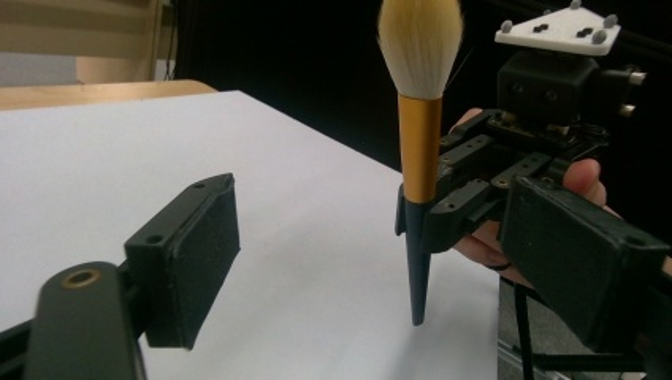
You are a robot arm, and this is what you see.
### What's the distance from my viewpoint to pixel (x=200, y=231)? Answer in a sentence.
Pixel (x=200, y=231) has a depth from the camera of 8.0 centimeters.

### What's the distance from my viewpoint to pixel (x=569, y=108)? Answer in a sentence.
Pixel (x=569, y=108) has a depth from the camera of 17.4 centimeters.

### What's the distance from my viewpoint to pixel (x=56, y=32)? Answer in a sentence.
Pixel (x=56, y=32) has a depth from the camera of 136.8 centimeters.

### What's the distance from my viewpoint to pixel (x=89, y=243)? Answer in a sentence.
Pixel (x=89, y=243) has a depth from the camera of 24.1 centimeters.

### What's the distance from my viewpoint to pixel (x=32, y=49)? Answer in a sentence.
Pixel (x=32, y=49) has a depth from the camera of 133.2 centimeters.

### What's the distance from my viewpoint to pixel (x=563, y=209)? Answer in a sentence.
Pixel (x=563, y=209) has a depth from the camera of 7.5 centimeters.

